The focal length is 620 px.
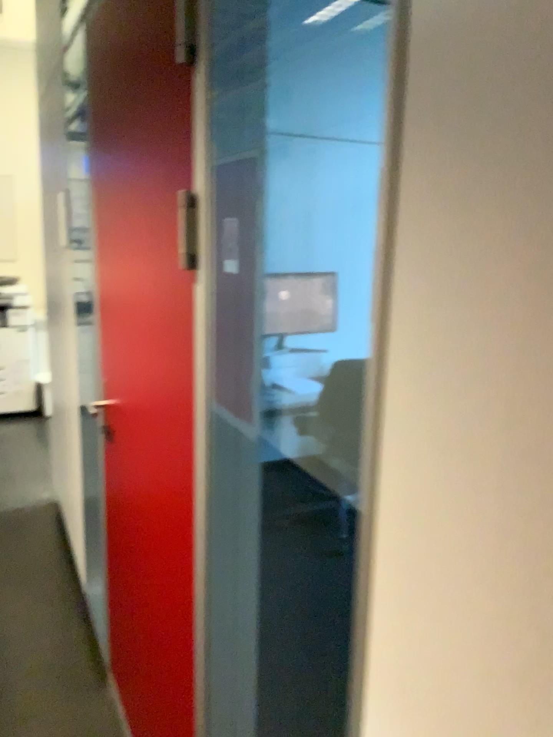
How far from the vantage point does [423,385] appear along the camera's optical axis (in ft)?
1.58

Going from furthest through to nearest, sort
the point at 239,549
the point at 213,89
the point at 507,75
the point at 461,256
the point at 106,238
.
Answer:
1. the point at 106,238
2. the point at 239,549
3. the point at 213,89
4. the point at 461,256
5. the point at 507,75

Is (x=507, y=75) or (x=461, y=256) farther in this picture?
(x=461, y=256)

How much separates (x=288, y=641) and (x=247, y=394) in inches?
18.6

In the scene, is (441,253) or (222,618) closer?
(441,253)

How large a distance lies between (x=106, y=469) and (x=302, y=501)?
1.15 meters

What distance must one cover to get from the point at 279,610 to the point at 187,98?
898 mm

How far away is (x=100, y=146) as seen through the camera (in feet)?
5.41

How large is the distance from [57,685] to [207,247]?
187cm

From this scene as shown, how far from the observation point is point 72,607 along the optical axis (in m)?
2.58

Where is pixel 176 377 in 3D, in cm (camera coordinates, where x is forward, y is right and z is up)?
(117, -19, -3)

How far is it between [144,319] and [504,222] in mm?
1085

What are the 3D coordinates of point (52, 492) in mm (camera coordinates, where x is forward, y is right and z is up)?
(3697, -1332, -787)

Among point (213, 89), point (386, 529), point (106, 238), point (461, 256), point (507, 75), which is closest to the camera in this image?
point (507, 75)

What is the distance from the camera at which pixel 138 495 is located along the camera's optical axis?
5.37 ft

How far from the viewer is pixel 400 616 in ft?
1.70

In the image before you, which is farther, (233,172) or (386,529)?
(233,172)

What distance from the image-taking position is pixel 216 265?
3.16 feet

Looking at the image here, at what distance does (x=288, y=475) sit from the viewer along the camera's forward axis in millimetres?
1047

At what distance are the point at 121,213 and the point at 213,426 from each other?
736mm

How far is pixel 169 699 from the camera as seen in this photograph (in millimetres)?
1547

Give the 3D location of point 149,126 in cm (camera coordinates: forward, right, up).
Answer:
(124, -25, 47)

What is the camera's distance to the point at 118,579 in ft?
6.64
